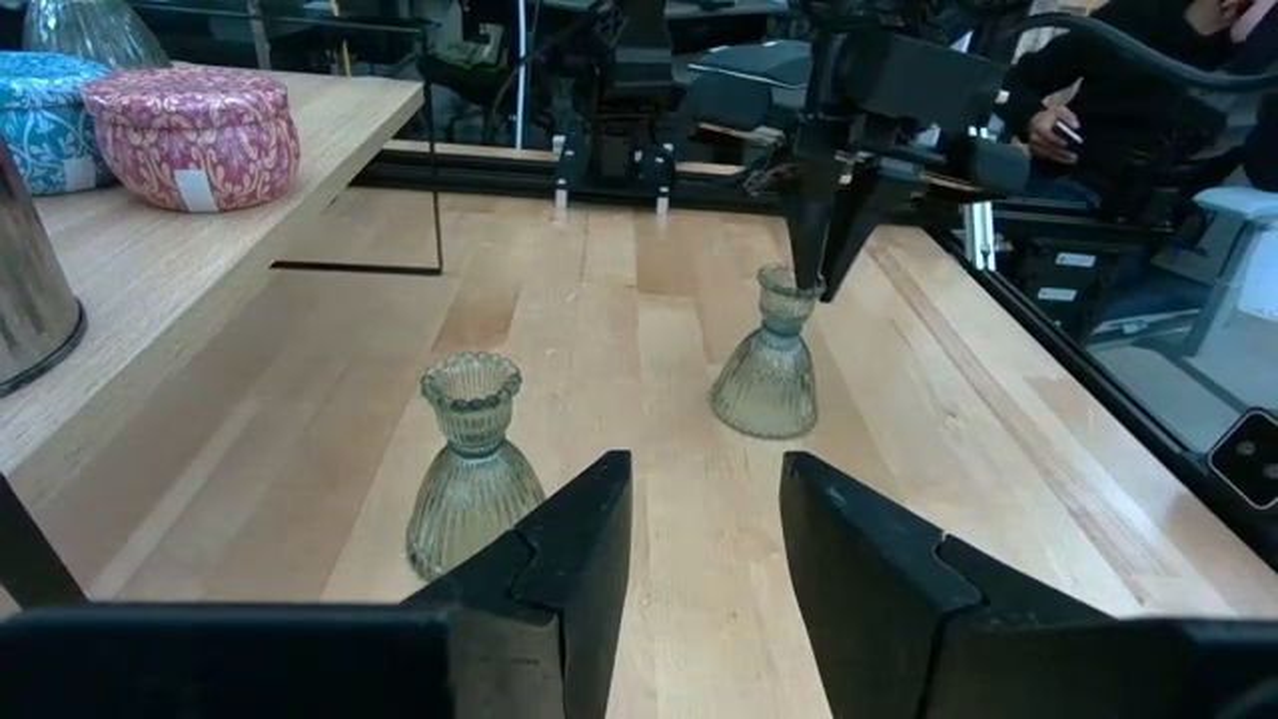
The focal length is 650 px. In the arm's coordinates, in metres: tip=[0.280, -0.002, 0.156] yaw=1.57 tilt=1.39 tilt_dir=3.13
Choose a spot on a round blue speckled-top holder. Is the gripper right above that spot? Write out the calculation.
Round blue speckled-top holder: pixel (46, 122)
Going straight down, the gripper lands: below the picture
Error right in the picture ~ -0.222 m
Error up in the picture ~ 0.149 m
Picture right, in the arm's axes = (cos(yaw), sin(yaw)) = (cos(1.57), sin(1.57)) = (0.001, 1.000)
Picture up, in the arm's axes = (-sin(yaw), cos(yaw)) = (-1.000, 0.001)
Move = error right * picture right + error up * picture up = -0.222 * (0.001, 1.000) + 0.149 * (-1.000, 0.001) = (-0.149, -0.222) m
Target = tip + move = (0.280, -0.002) + (-0.149, -0.222) = (0.131, -0.224) m
Distance to move = sqrt((-0.149)**2 + (-0.222)**2) = 0.267 m
Lined up (within 0.02 m)? 0.267 >= 0.02, so no
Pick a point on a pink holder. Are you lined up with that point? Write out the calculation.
Pink holder: pixel (196, 130)
Going straight down, the gripper lands: below the picture
Error right in the picture ~ -0.167 m
Error up in the picture ~ 0.144 m
Picture right, in the arm's axes = (cos(yaw), sin(yaw)) = (cos(1.57), sin(1.57)) = (0.001, 1.000)
Picture up, in the arm's axes = (-sin(yaw), cos(yaw)) = (-1.000, 0.001)
Move = error right * picture right + error up * picture up = -0.167 * (0.001, 1.000) + 0.144 * (-1.000, 0.001) = (-0.144, -0.167) m
Target = tip + move = (0.280, -0.002) + (-0.144, -0.167) = (0.136, -0.169) m
Distance to move = sqrt((-0.144)**2 + (-0.167)**2) = 0.221 m
Lined up (within 0.02 m)? 0.221 >= 0.02, so no
